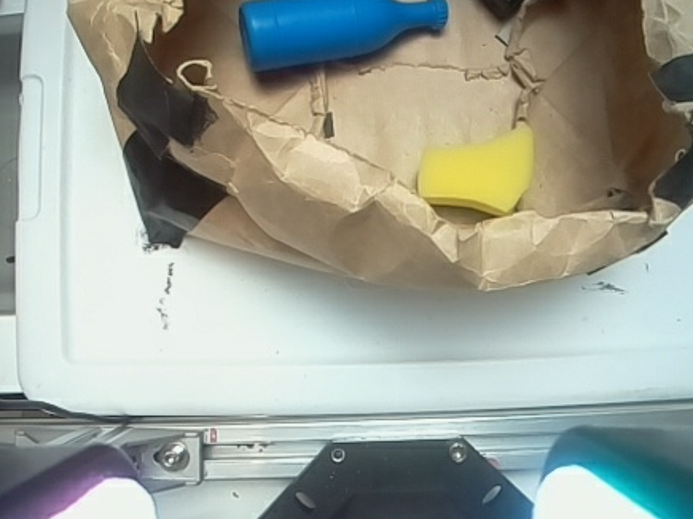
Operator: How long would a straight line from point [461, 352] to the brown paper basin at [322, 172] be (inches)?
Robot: 5.9
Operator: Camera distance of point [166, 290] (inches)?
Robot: 11.0
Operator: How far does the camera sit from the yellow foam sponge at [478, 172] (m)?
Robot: 0.260
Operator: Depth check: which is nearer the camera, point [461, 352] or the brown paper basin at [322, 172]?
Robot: brown paper basin at [322, 172]
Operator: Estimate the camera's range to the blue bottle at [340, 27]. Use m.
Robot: 0.266
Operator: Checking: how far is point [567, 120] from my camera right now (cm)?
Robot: 29.0
